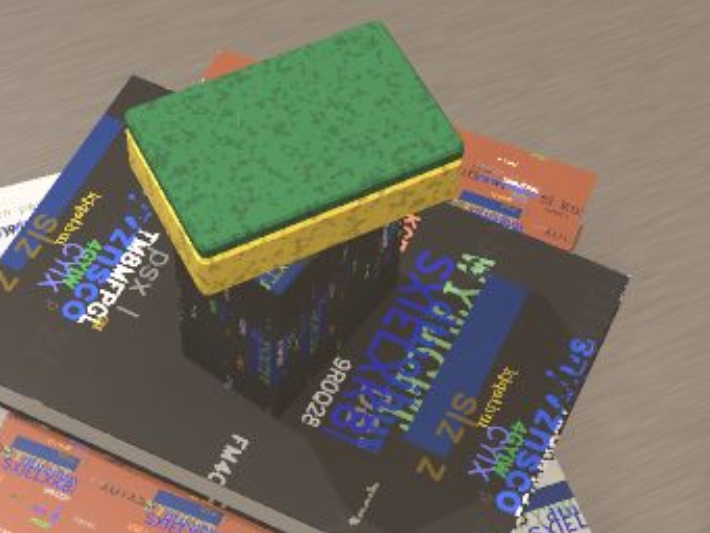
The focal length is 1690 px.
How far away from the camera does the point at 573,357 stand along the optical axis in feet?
1.891

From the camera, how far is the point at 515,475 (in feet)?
1.805

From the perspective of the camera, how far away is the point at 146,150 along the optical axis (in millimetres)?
488

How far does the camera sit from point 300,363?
0.545m

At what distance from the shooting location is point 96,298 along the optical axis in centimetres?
58.1

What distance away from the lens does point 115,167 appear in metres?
0.612

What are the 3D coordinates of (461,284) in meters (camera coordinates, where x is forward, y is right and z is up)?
(0.591, 0.037, -0.006)

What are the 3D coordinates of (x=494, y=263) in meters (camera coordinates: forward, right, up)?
(0.596, 0.049, 0.001)

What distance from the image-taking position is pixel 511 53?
73.9 cm

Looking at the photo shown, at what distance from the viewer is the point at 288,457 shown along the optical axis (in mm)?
550

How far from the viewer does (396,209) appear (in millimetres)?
502
